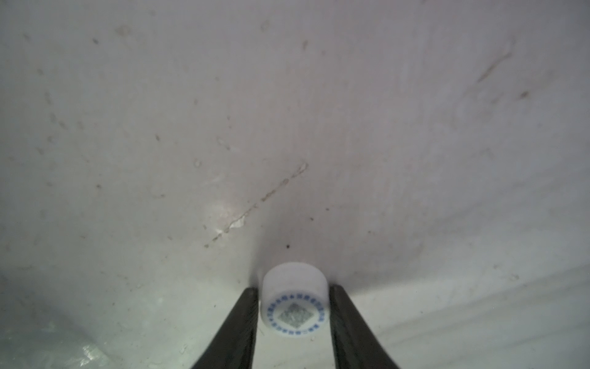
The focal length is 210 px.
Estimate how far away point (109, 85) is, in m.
0.063
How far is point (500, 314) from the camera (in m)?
0.104
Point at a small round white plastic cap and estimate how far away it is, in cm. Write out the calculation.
Location: (293, 296)
Opposite edges: (260, 299), (328, 299)
Span in pixels = 328 - 260 = 68 px
True span ~ 2.8 cm
Depth = focal length * true span / span in pixels = 210 * 2.8 / 68 = 8.6 cm
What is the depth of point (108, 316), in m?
0.106
